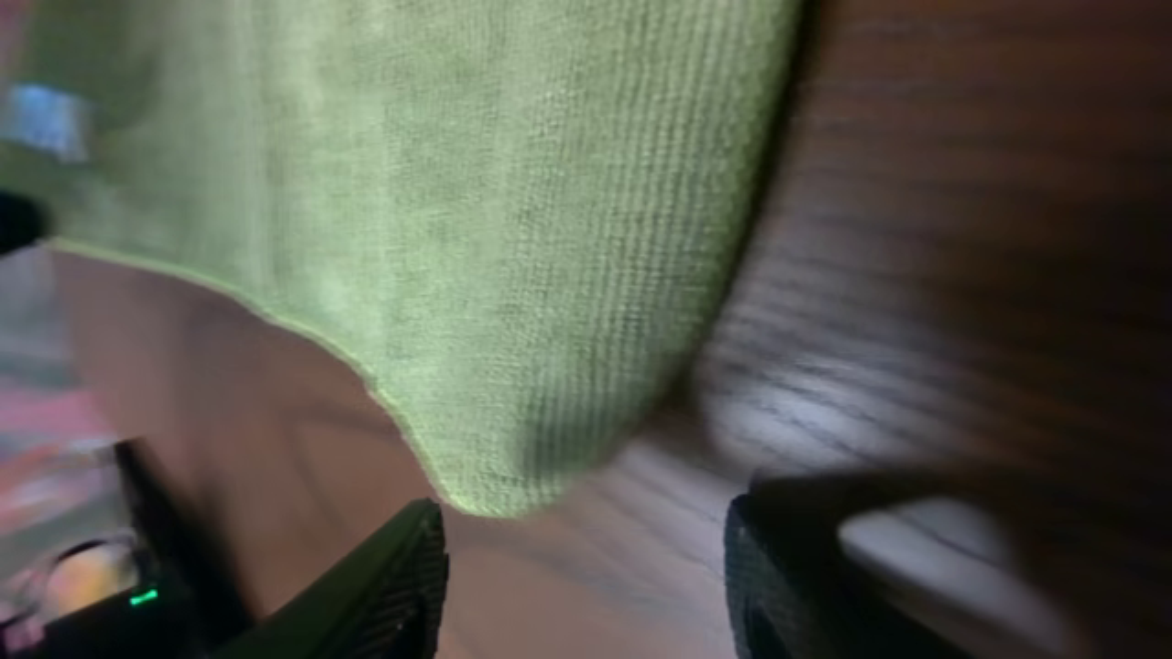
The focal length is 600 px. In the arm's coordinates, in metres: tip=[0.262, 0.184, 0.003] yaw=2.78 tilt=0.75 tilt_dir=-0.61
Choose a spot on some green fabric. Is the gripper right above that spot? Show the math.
Green fabric: pixel (449, 174)
Where the gripper would land: (648, 498)
Offset right in the image ≈ -0.052 m
Offset up in the image ≈ 0.056 m
Image right, in the arm's axes = (cos(yaw), sin(yaw)) = (cos(2.78), sin(2.78)) = (-0.935, 0.354)
Image up, in the arm's axes = (-sin(yaw), cos(yaw)) = (-0.354, -0.935)
Move = offset right · image right + offset up · image up = -0.052 · (-0.935, 0.354) + 0.056 · (-0.354, -0.935) = (0.029, -0.071) m
New position = tip + move = (0.262, 0.184) + (0.029, -0.071) = (0.291, 0.113) m
Length of the move = √(0.029² + (-0.071)²) = 0.077 m
Lined up (within 0.02 m)? 0.077 ≥ 0.02, so no
